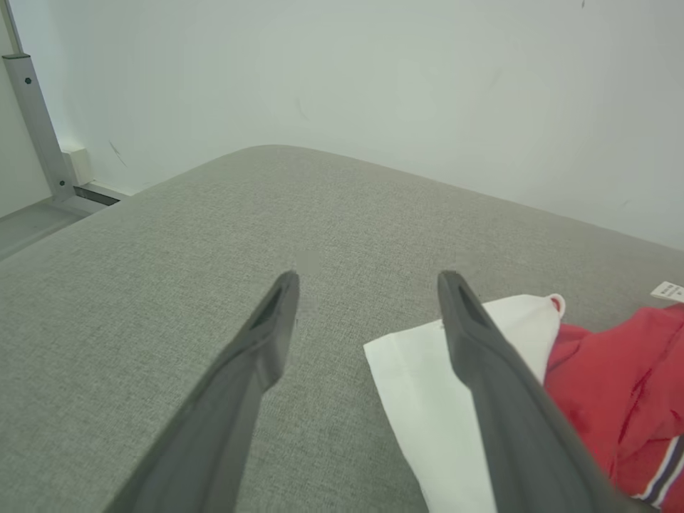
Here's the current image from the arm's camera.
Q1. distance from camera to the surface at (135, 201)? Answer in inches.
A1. Around 14.1 inches.

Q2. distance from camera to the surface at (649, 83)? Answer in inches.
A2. Around 17.7 inches.

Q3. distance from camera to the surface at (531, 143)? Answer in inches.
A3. Around 21.2 inches.

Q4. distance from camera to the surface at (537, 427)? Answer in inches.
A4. Around 2.2 inches.

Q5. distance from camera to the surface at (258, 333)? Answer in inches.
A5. Around 3.3 inches.

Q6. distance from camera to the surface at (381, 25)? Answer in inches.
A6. Around 21.1 inches.

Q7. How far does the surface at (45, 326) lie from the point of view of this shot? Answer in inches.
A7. The camera is 8.6 inches from the surface at (45, 326).

